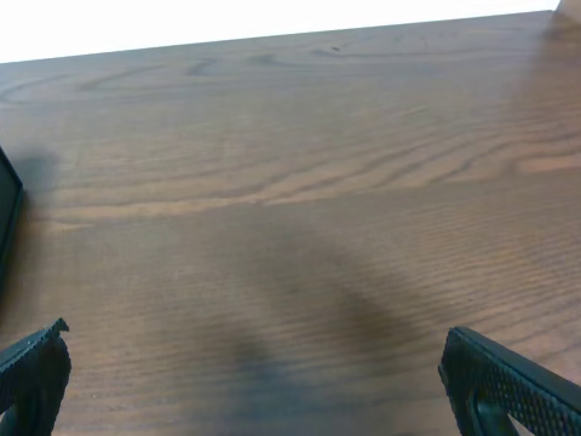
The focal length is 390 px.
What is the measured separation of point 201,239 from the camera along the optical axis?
0.299 meters

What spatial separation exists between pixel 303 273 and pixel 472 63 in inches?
15.54

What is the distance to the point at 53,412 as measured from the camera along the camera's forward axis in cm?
8.5

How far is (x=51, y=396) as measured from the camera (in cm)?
8.3

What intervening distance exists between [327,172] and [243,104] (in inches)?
5.70

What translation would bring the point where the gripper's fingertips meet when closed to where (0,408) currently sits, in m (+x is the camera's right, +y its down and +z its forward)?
(-0.043, 0.000, -0.028)

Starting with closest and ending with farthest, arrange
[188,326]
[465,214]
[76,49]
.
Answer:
[188,326]
[465,214]
[76,49]

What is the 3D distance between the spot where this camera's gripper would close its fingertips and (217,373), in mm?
149

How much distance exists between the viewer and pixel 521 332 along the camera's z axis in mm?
255

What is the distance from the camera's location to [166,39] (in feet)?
1.777

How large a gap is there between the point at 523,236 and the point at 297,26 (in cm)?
42.7

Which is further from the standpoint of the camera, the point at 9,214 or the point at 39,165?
the point at 39,165

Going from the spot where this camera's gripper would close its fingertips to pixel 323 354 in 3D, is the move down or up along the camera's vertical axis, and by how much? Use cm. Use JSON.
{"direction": "down", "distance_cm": 4.8}

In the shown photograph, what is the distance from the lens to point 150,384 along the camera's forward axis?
22.1 cm

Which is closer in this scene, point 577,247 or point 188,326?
point 188,326

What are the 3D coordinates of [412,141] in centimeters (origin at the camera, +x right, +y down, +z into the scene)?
(11.7, -7.5, 39.4)

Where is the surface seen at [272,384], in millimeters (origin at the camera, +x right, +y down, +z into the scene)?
(-10, 96, 226)

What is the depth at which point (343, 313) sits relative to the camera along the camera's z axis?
260 mm

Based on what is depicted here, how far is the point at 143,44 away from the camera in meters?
0.538

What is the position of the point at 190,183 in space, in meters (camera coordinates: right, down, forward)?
(-0.089, -0.031, 0.344)

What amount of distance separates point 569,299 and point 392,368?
13.2cm

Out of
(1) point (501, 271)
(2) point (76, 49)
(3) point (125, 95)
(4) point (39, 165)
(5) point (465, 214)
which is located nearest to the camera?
(1) point (501, 271)

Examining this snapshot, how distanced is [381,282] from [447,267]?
0.050 m

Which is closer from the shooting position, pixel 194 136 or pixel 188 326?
pixel 188 326

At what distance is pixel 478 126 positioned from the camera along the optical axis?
414 millimetres

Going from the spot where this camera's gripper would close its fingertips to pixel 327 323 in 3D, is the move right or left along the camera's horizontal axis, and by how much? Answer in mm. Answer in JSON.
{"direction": "right", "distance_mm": 33}

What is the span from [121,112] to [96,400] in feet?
1.041
